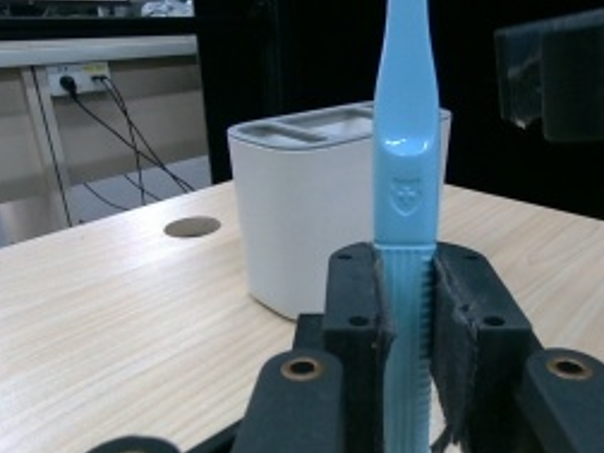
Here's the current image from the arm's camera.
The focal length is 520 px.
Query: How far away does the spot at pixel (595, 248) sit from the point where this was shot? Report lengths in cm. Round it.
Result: 41 centimeters
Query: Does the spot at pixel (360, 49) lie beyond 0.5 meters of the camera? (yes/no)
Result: Yes
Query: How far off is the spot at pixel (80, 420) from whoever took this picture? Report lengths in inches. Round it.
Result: 10 inches
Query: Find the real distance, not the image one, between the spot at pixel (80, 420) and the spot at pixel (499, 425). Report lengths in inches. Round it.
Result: 9 inches
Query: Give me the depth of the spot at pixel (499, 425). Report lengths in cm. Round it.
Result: 7 centimeters
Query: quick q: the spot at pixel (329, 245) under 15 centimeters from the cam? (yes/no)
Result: No
